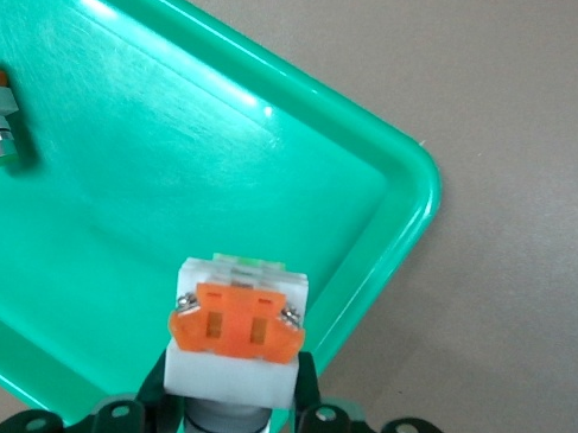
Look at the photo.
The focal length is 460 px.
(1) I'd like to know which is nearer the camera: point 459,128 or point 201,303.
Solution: point 201,303
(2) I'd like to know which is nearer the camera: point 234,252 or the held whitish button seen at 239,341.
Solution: the held whitish button seen at 239,341
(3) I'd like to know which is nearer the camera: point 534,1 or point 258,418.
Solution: point 258,418
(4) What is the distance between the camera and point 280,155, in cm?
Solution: 25.6 centimetres
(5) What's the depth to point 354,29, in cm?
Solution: 24.2 centimetres
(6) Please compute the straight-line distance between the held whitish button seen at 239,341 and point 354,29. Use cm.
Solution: 18.3 centimetres
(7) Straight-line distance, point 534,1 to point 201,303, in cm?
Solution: 22.1 centimetres
